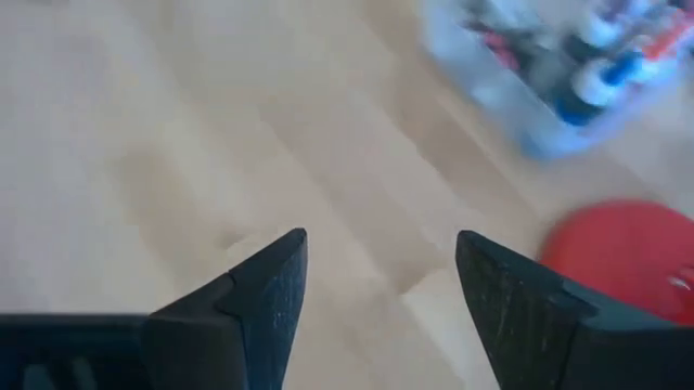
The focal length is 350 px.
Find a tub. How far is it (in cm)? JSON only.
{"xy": [564, 65], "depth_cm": 24.9}
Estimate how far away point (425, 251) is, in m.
0.287
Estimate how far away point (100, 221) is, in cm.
29.1
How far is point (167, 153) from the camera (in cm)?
31.0
